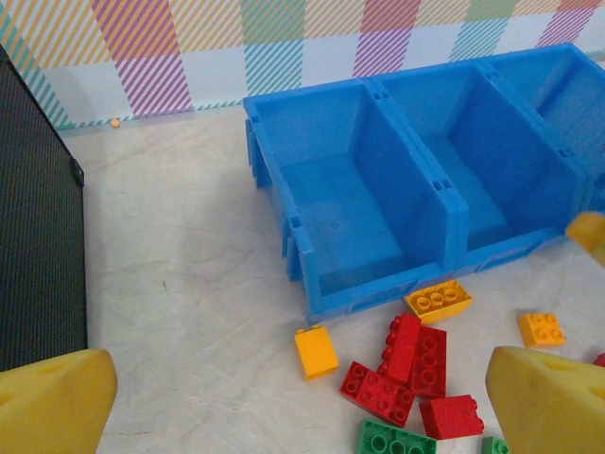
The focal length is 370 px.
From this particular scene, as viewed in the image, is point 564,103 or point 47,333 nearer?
point 47,333

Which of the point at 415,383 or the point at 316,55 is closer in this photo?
the point at 415,383

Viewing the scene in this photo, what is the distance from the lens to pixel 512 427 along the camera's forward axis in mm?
84

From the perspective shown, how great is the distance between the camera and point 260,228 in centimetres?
45.0

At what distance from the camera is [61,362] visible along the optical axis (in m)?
0.082

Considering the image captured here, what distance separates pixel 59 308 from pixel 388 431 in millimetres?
304

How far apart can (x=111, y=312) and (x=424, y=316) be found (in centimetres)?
32.3

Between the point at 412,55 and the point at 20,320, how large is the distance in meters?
0.626

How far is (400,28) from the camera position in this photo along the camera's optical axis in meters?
0.561

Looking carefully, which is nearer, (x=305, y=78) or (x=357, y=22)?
(x=357, y=22)

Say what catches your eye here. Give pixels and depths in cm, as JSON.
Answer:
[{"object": "black case", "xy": [38, 218], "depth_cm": 31.0}]

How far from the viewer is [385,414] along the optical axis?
32.8cm

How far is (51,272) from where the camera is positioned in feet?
1.023

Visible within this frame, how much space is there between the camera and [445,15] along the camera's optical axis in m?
0.564

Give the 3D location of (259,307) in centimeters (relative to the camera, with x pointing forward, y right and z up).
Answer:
(39.6, -4.0, -8.5)

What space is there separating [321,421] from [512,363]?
0.298 meters

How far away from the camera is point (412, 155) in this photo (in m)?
0.373

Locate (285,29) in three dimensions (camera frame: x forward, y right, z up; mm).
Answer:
(516, -16, 277)
